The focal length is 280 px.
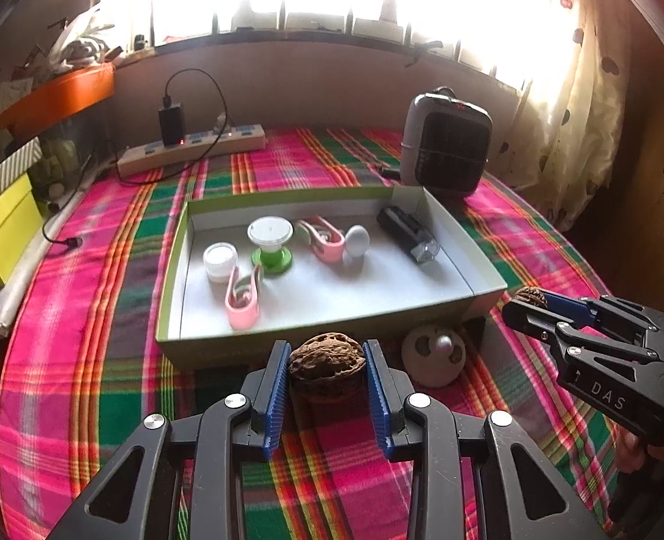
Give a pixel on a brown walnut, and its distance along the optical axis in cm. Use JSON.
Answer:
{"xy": [327, 367], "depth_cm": 10.1}

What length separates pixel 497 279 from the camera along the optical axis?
0.618 ft

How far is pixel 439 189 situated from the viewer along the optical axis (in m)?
0.326

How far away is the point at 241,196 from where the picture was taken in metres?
0.229

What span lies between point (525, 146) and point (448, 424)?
34.17 inches

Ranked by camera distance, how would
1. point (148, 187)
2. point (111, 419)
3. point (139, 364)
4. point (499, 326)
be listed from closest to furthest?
point (111, 419), point (139, 364), point (499, 326), point (148, 187)

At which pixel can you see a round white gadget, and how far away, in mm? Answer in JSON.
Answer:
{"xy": [433, 360], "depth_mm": 154}

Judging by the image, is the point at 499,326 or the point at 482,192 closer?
the point at 499,326

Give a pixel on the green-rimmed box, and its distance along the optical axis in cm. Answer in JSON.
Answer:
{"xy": [172, 260], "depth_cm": 16.6}

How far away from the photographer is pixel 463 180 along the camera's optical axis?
316 mm

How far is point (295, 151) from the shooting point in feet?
1.333

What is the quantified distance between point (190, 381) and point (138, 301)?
0.086 meters

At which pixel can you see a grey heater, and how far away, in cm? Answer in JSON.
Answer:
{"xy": [444, 146], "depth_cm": 29.0}

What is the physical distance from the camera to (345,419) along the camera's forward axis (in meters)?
0.139

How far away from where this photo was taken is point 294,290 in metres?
0.202

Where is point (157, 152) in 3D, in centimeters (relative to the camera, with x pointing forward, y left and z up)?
(34.1, 27.2, 18.8)

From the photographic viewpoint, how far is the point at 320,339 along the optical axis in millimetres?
113

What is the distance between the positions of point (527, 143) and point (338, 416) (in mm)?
862

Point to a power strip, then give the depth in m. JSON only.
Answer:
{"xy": [192, 151], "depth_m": 0.359}

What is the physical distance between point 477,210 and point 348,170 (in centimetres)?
18.6

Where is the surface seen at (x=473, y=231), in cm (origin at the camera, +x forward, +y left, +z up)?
(29.6, -16.9, 4.7)

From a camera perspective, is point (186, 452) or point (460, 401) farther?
point (460, 401)
